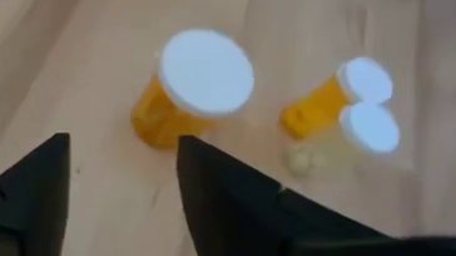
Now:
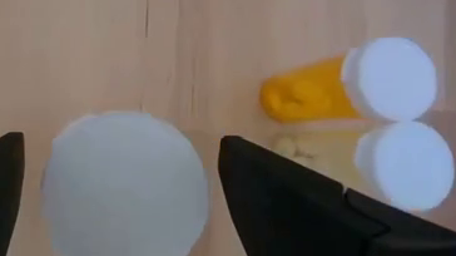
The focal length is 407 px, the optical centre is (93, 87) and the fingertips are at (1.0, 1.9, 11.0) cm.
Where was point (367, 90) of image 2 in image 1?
[349, 81]
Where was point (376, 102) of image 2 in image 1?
[353, 88]
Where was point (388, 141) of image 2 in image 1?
[357, 108]
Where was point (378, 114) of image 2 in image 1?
[355, 95]
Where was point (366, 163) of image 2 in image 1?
[345, 123]
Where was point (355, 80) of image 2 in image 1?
[342, 76]
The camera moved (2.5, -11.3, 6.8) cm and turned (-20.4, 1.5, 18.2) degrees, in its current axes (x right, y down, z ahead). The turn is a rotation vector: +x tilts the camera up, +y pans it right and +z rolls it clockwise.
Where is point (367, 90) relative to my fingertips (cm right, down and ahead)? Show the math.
Same point in image 1: (349, 81)
Lens distortion: small
With the camera's turn undone = (349, 81) rotated by (20.4, -1.5, -18.2) degrees = (321, -157)
Shift in y = -157 - 90 = -247 px
Pixels from centre = -157 - 87 = -244 px
Depth = (focal length * move down - pixels from centre * move ahead) / shift = (407 * (-11.3) - (-244) * 6.8) / (-247) = (-4599.1 - (-1659.2)) / (-247) = -2939.9 / (-247) = 11.9 cm
Right of the camera = (x - centre x) * depth / focal length = (367 - 93) * 11.9 / 407 = 8.0 cm
Down from the camera = (y - centre y) * depth / focal length = (90 - 87) * 11.9 / 407 = 0.1 cm
Offset = (right, down, depth) - fingertips = (8.0, 0.1, 11.9) - (1.0, 1.9, 11.0) = (7.0, -1.8, 0.9) cm
Would the fingertips close on that exact spot? no
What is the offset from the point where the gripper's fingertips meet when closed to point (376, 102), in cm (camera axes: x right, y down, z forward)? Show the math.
Same point in image 1: (353, 88)
Lens distortion: small
With the camera's turn undone = (353, 88) rotated by (20.4, -1.5, -18.2) degrees = (326, -150)
Shift in y = -150 - 102 = -252 px
Pixels from centre = -150 - 87 = -237 px
Depth = (focal length * move down - pixels from centre * move ahead) / shift = (407 * (-11.3) - (-237) * 6.8) / (-252) = (-4599.1 - (-1611.6)) / (-252) = -2987.5 / (-252) = 11.9 cm
Right of the camera = (x - centre x) * depth / focal length = (376 - 93) * 11.9 / 407 = 8.3 cm
Down from the camera = (y - centre y) * depth / focal length = (102 - 87) * 11.9 / 407 = 0.4 cm
Offset = (right, down, depth) - fingertips = (8.3, 0.4, 11.9) - (1.0, 1.9, 11.0) = (7.3, -1.5, 0.9) cm
Would the fingertips close on that exact spot? no
